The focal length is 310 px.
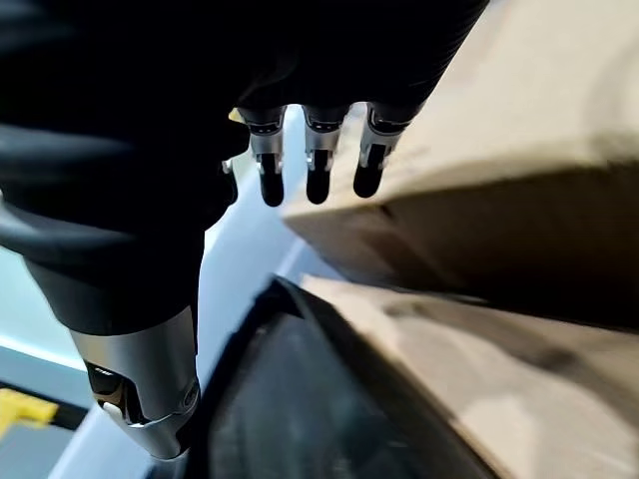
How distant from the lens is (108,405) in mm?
80

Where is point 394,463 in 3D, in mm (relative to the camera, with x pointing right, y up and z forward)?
(31, -71, 107)

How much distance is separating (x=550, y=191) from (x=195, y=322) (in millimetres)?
135

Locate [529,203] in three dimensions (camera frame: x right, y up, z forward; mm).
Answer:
(93, 21, 131)

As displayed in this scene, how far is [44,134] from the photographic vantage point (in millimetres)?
44

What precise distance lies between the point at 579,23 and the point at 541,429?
16.0 cm

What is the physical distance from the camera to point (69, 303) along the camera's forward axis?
0.06 m

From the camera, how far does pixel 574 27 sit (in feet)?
0.41

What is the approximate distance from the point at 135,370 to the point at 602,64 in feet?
0.58

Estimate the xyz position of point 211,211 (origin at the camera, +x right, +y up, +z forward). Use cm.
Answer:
(-1.9, 0.9, 6.4)

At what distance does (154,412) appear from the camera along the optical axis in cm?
8.6

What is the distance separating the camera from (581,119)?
0.358 feet

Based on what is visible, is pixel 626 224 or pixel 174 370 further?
pixel 626 224

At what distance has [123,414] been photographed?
83 mm

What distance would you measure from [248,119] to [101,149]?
7.8 centimetres

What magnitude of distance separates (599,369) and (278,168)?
0.15m

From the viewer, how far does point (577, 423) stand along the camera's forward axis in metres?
0.11

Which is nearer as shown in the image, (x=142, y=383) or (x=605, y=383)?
(x=142, y=383)

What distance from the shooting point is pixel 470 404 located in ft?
0.43

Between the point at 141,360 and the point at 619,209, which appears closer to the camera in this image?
the point at 141,360
